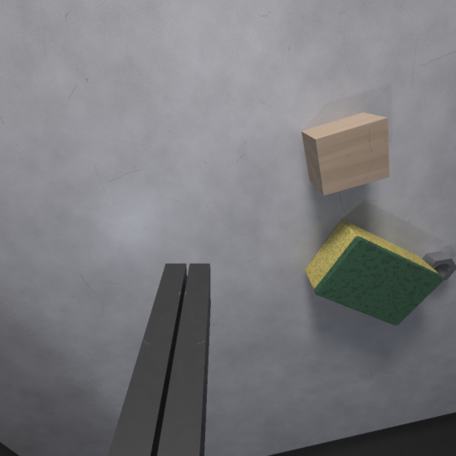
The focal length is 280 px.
I need to center on the nut located at 440,259. Shift left or right? right
What distance is the surface at 291,278 from the robot's fingertips (millimetres)? Just the number. 206
In the camera on the hand, the surface at 217,322 is how much up or down from the gripper center line (millimetres)? Just the number. Count up as positive. -170
How far past the fingertips, in the pointing direction, is the block located at 347,152 (millimetres)? Just the number. 117
Which way and how far, horizontally and vertically, to line the fingers up with the block located at 347,152 (millimetres)? Just the number. Positive means right and up. (97, 18)
Under 100 millimeters from my fingertips to the sponge located at 370,274? (yes/no) no
How should the TCP move, along its own three axes, to reach the surface at 290,37 (millimetres)? Just the number. Count right and up and forward as positive. (58, 87, 150)
